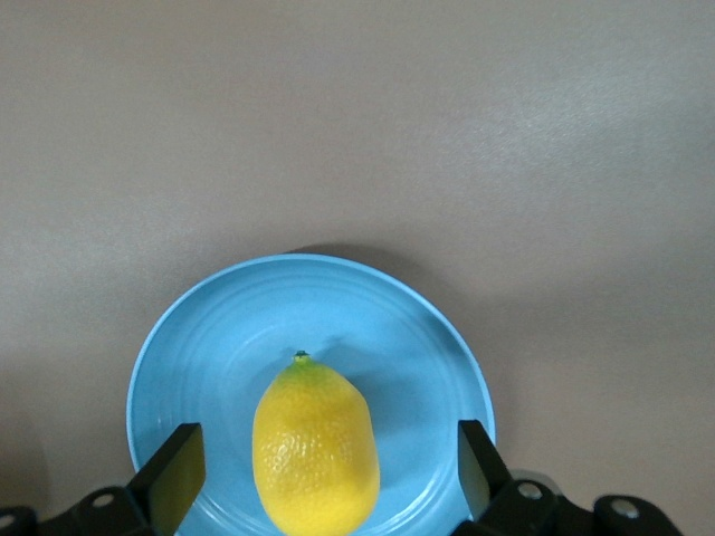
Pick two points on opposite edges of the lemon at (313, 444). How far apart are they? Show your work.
Physical size ≈ 5.7 cm
Edges: (253, 444), (374, 444)
Size in the image = 374 − 253 = 121 px
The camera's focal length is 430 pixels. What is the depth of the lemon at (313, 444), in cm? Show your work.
Depth = focal length × physical size / size in the image = 430 × 5.7 / 121 = 20.3 cm
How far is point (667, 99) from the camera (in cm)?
21.2
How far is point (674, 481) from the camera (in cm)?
23.9
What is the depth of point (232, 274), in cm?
22.3
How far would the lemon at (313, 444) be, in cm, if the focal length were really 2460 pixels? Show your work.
Depth = focal length × physical size / size in the image = 2460 × 5.7 / 121 = 115.9 cm
